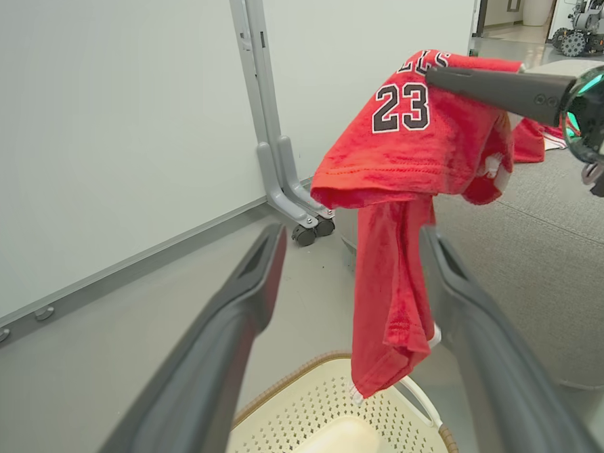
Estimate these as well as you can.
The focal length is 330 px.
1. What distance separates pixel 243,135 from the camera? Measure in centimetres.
86.5 cm
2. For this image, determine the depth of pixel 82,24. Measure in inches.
23.3 in
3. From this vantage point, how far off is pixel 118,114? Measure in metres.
0.687 m
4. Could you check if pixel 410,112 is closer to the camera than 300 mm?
yes
